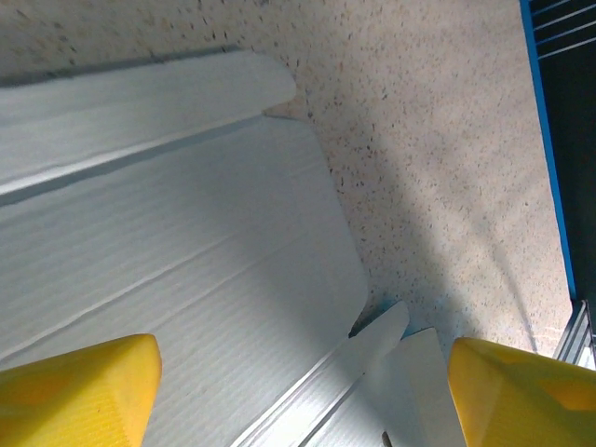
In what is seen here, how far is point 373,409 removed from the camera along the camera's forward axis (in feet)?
0.742

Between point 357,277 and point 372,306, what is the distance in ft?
0.080

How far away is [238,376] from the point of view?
6.53 inches

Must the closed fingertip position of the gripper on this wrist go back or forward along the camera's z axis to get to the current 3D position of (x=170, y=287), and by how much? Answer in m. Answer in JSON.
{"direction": "forward", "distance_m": 0.055}

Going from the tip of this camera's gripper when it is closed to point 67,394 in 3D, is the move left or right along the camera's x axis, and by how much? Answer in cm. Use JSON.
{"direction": "left", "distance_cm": 4.1}

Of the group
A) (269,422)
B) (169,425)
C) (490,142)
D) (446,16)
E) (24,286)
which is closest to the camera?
(24,286)

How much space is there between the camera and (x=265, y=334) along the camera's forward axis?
177 mm

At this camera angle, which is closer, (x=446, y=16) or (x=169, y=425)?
(x=169, y=425)

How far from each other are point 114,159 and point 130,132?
0.013 meters

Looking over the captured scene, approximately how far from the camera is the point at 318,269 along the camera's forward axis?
0.201 meters

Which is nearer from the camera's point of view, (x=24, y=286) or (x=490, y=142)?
(x=24, y=286)

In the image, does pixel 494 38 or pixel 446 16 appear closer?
pixel 446 16

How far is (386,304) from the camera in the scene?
0.784 feet

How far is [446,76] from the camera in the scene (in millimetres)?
304

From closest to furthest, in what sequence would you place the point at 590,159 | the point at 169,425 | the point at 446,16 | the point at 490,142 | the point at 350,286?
1. the point at 169,425
2. the point at 350,286
3. the point at 446,16
4. the point at 490,142
5. the point at 590,159

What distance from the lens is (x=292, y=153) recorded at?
7.57 inches

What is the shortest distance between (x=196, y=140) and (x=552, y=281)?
49.1 centimetres

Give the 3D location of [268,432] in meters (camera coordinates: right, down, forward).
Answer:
(-0.014, 0.102, 0.175)

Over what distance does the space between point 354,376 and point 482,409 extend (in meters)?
0.149

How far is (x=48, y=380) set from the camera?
0.231ft

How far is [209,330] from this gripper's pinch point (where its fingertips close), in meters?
0.077

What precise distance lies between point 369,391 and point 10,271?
0.642 ft

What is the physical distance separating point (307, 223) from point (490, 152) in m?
0.252

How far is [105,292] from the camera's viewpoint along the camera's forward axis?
0.434 feet

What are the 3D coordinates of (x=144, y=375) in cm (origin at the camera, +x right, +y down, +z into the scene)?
(-3.6, 3.6, 8.5)

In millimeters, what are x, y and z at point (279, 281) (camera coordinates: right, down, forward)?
(-9, 30, 183)

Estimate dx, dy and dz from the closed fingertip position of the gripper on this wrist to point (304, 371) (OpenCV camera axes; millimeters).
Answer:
(2, 44, 98)
